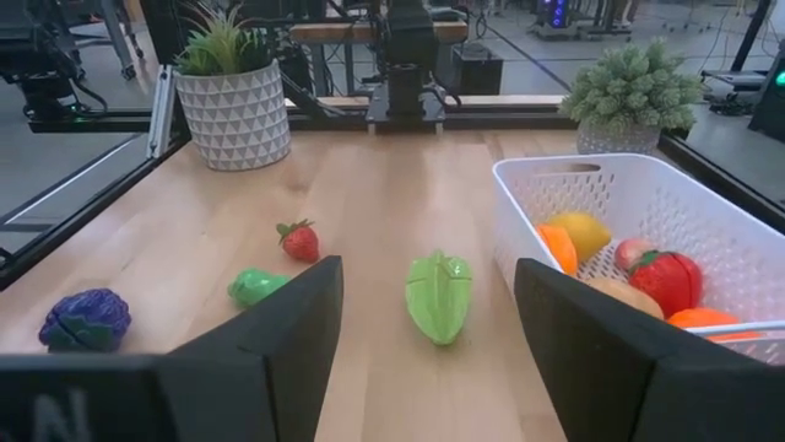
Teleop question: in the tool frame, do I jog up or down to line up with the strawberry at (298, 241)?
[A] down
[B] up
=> [A] down
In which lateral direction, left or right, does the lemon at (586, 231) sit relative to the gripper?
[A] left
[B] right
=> [B] right
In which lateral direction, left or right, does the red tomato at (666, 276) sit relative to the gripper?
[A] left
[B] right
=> [B] right
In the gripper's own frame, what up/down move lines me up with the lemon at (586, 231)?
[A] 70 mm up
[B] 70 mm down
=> [B] 70 mm down
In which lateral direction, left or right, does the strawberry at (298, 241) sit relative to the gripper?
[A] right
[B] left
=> [B] left
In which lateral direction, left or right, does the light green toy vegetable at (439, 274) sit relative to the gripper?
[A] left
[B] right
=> [B] right
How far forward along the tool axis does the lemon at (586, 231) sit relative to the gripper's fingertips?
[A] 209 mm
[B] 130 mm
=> [A] 209 mm
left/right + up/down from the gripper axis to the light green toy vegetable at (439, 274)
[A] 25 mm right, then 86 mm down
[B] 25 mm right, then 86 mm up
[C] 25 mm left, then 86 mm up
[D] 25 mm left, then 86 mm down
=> [A] 25 mm right, then 86 mm down
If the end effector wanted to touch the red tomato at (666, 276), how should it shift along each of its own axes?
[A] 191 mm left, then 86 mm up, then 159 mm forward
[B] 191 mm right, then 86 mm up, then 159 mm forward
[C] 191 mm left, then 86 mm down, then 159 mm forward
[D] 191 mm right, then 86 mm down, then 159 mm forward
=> [D] 191 mm right, then 86 mm down, then 159 mm forward
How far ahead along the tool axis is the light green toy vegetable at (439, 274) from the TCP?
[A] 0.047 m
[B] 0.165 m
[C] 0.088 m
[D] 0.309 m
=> [B] 0.165 m
